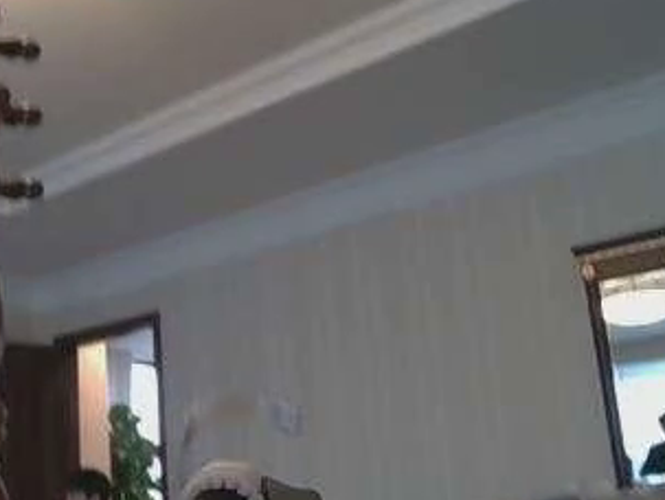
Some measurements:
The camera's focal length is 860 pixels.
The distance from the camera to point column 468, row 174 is 12.7 ft.
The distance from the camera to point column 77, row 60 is 10.0 ft.
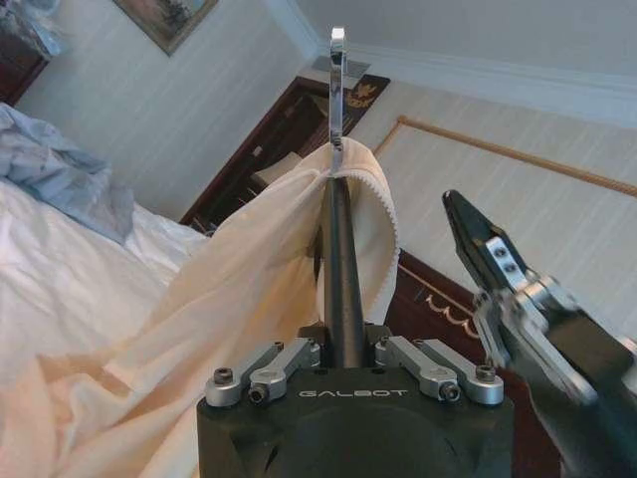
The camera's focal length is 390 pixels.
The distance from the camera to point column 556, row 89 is 7.0 ft.
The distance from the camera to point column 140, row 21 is 9.3 ft.
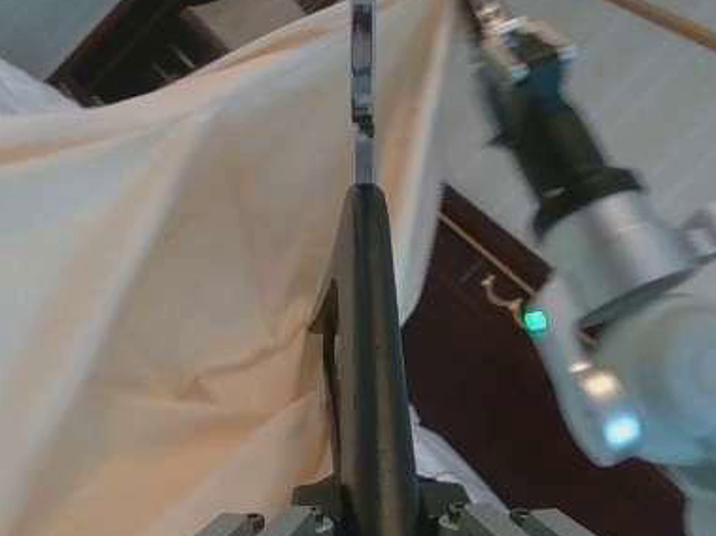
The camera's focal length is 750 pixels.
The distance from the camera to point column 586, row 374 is 1.3 ft.
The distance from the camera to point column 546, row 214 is 1.4 ft.
